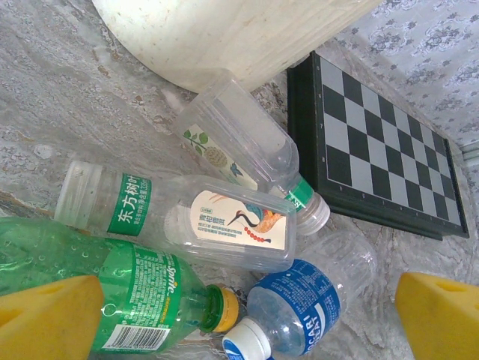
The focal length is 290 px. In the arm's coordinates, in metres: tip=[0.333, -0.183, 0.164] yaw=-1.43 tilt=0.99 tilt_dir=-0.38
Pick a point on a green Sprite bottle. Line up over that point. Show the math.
Green Sprite bottle: pixel (117, 274)
Going straight down, the gripper lands at: (151, 291)
Offset right in the picture ≈ -0.019 m
Offset up in the picture ≈ 0.009 m
Picture right, in the arm's axes = (cos(yaw), sin(yaw)) = (cos(-1.43), sin(-1.43)) = (0.140, -0.990)
Picture up, in the arm's axes = (-sin(yaw), cos(yaw)) = (0.990, 0.140)
Move = offset right × picture right + offset up × picture up = -0.019 × (0.140, -0.990) + 0.009 × (0.990, 0.140) = (0.006, 0.020) m
New position = tip + move = (0.333, -0.183) + (0.006, 0.020) = (0.339, -0.163) m
Distance to move = √(0.006² + 0.020²) = 0.021 m
Lined up before moving (within 0.02 m)? 0.021 ≥ 0.02, so no
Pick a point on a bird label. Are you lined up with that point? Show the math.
Bird label: pixel (217, 225)
Going straight down, the gripper lands at: (151, 291)
Offset right in the picture ≈ 0.039 m
Offset up in the picture ≈ 0.041 m
Picture right, in the arm's axes = (cos(yaw), sin(yaw)) = (cos(-1.43), sin(-1.43)) = (0.140, -0.990)
Picture up, in the arm's axes = (-sin(yaw), cos(yaw)) = (0.990, 0.140)
Move = offset right × picture right + offset up × picture up = 0.039 × (0.140, -0.990) + 0.041 × (0.990, 0.140) = (0.046, -0.033) m
New position = tip + move = (0.333, -0.183) + (0.046, -0.033) = (0.379, -0.216) m
Distance to move = √(0.046² + (-0.033)²) = 0.057 m
Lined up (within 0.02 m)? 0.057 ≥ 0.02, so no
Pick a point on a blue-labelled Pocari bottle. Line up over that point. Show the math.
Blue-labelled Pocari bottle: pixel (307, 300)
Going straight down, the gripper lands at: (151, 291)
Offset right in the picture ≈ 0.117 m
Offset up in the picture ≈ -0.006 m
Picture right, in the arm's axes = (cos(yaw), sin(yaw)) = (cos(-1.43), sin(-1.43)) = (0.140, -0.990)
Picture up, in the arm's axes = (-sin(yaw), cos(yaw)) = (0.990, 0.140)
Move = offset right × picture right + offset up × picture up = 0.117 × (0.140, -0.990) + (-0.006) × (0.990, 0.140) = (0.010, -0.117) m
New position = tip + move = (0.333, -0.183) + (0.010, -0.117) = (0.343, -0.300) m
Distance to move = √(0.010² + (-0.117)²) = 0.117 m
Lined up before moving (within 0.02 m)? 0.117 ≥ 0.02, so no
